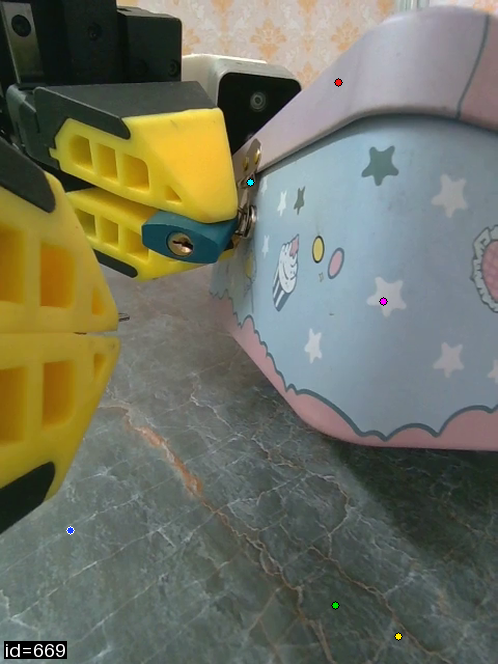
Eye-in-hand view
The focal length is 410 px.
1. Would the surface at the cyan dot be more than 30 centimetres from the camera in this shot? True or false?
False
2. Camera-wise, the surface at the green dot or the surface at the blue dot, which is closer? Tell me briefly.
The surface at the green dot, it seems.
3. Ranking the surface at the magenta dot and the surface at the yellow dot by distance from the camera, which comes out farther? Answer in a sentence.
The surface at the yellow dot is further.
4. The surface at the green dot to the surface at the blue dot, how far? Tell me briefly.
Roughly 8.8 centimetres.
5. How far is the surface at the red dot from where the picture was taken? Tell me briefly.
8.3 centimetres from the camera.
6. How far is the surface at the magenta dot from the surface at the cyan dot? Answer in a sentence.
It comes to 7.7 centimetres.
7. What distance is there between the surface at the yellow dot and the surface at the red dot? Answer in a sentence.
It's about 12.8 centimetres.
